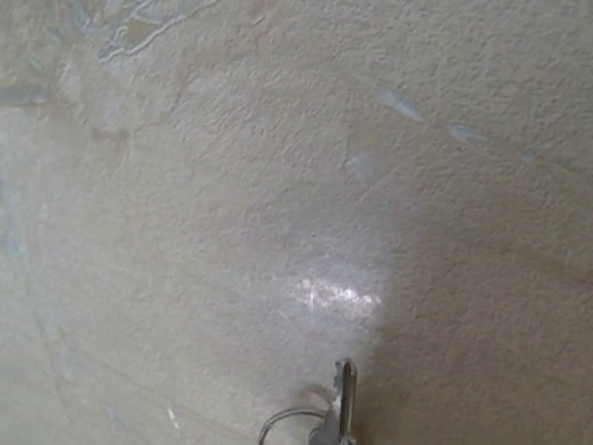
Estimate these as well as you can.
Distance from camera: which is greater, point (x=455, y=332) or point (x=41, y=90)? point (x=41, y=90)
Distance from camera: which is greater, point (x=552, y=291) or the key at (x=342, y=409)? key at (x=342, y=409)
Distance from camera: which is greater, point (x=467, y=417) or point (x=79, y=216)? point (x=79, y=216)
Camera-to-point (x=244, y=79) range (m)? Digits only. 0.093
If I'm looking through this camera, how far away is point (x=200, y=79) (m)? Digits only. 0.097
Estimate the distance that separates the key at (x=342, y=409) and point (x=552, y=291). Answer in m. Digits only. 0.040
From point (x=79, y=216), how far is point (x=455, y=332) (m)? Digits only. 0.076
